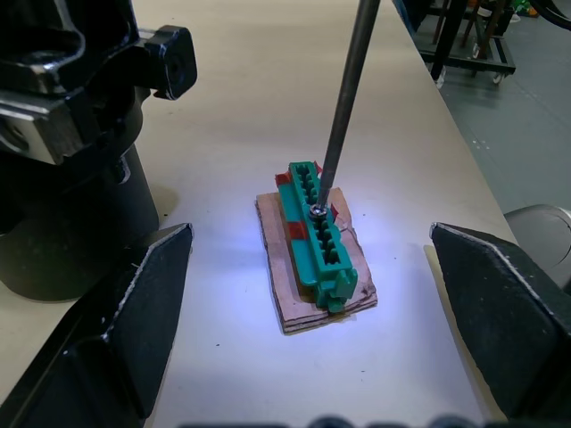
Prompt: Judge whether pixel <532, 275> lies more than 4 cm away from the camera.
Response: yes

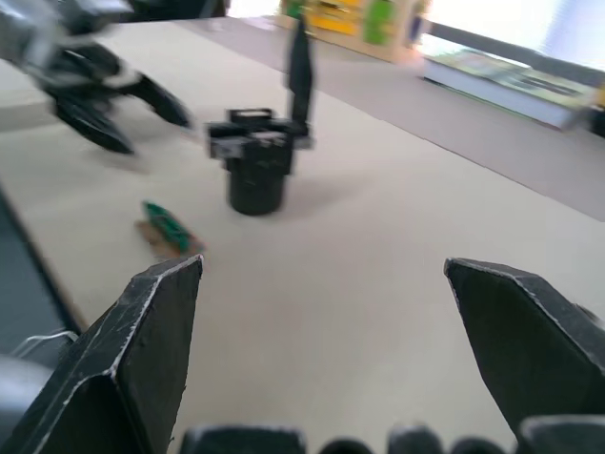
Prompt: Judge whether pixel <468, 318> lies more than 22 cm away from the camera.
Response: no

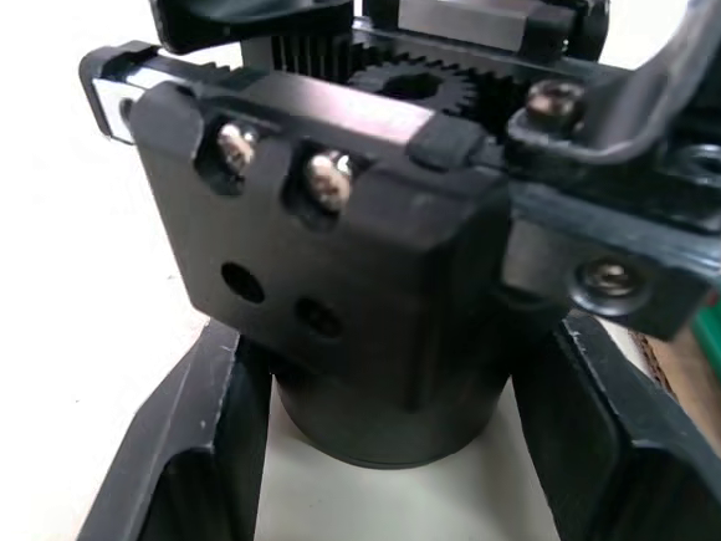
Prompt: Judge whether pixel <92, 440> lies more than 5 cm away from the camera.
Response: yes

